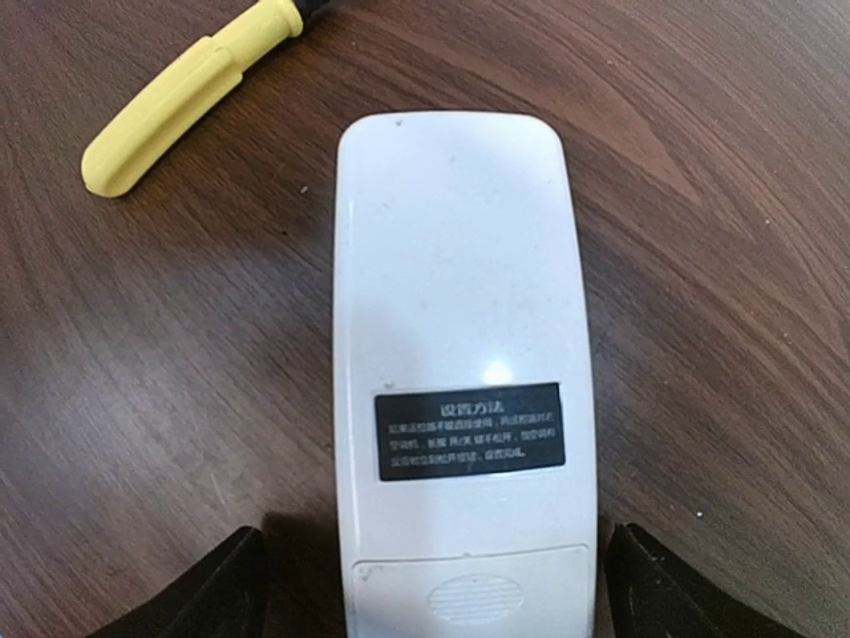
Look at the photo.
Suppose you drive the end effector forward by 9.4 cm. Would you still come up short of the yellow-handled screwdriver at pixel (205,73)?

No.

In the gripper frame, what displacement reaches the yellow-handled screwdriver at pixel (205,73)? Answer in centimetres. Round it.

Left 7 cm, up 11 cm, forward 6 cm.

